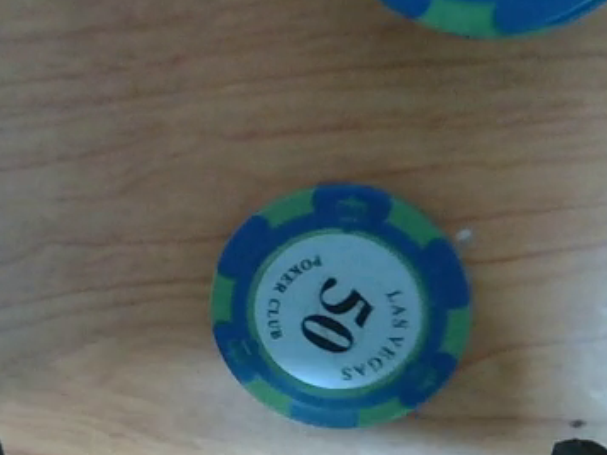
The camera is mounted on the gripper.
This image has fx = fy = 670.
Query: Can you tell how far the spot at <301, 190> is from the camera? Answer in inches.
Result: It's roughly 3.9 in from the lens.
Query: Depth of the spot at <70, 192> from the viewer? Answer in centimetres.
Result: That's 10.4 cm.
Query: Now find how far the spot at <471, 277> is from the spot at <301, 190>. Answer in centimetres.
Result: Close to 2.9 cm.
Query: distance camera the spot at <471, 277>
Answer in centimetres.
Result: Looks like 10.2 cm.
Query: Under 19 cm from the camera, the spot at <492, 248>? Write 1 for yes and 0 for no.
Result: 1
